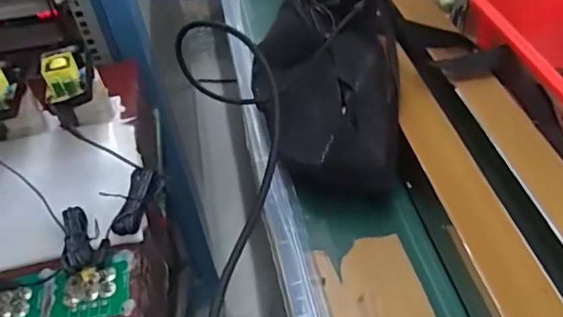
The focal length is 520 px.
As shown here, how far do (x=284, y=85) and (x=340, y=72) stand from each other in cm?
5.8

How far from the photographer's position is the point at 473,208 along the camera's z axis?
0.453 m

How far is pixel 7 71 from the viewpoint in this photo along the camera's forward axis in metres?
0.569

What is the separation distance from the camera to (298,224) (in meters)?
0.505

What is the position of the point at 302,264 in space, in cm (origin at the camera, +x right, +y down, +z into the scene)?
(1.9, 9.5, 47.1)

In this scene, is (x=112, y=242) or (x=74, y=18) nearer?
(x=112, y=242)

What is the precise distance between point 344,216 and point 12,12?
1.751 ft

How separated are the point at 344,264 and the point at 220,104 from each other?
87.5 cm

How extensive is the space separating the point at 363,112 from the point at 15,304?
35.3 cm

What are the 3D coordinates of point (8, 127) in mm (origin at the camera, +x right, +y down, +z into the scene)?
(-316, -36, 612)

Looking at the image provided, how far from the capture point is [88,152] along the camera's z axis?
1.901 feet

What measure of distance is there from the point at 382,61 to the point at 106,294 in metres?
0.341

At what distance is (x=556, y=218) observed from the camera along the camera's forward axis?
473 millimetres

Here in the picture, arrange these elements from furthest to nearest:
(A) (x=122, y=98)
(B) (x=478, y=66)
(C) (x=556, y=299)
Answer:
(A) (x=122, y=98) → (B) (x=478, y=66) → (C) (x=556, y=299)

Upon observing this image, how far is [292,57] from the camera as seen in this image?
21.90 inches

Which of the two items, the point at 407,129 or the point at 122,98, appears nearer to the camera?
the point at 407,129

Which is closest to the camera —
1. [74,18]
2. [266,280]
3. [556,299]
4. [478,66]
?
[556,299]

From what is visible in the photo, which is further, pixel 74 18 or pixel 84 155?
pixel 74 18

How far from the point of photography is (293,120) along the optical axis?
1.669 feet

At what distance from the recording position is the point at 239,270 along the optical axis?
1.417 meters

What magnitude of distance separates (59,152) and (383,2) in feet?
1.271

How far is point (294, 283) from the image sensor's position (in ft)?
1.497

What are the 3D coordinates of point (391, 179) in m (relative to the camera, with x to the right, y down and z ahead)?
(0.107, 0.020, 0.503)
